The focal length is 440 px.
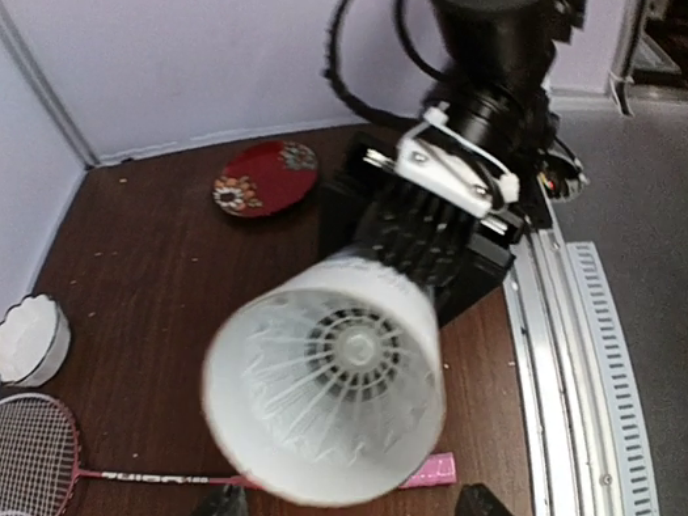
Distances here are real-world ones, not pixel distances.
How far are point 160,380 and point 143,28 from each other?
0.547 metres

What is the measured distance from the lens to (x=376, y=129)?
2.249 feet

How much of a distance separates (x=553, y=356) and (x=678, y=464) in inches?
7.12

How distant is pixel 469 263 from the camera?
21.6 cm

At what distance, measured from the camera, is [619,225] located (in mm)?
494

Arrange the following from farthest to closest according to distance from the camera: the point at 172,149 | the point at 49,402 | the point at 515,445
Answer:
the point at 172,149
the point at 49,402
the point at 515,445

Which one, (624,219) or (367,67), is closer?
(624,219)

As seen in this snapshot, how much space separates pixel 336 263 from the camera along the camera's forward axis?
14.2cm

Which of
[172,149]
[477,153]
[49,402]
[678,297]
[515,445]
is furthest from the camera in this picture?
[172,149]

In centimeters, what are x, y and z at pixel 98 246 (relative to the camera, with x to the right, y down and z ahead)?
(-38.8, -2.1, 62.7)

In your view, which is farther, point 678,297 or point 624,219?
point 624,219

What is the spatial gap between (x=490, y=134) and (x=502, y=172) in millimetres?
49

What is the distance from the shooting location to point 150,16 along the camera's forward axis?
58.9cm

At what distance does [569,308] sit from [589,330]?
0.034 m

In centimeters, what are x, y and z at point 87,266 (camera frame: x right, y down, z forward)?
(-39.8, 0.9, 60.5)

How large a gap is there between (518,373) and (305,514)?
0.252 metres

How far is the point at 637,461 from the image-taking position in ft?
1.085

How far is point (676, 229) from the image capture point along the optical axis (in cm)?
47.5

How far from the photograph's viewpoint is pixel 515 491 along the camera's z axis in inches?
13.60

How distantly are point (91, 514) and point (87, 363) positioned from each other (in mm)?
198

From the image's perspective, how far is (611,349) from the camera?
1.328 ft

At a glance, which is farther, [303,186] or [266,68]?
[266,68]

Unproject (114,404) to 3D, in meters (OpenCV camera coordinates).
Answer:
(-0.276, 0.173, 0.461)
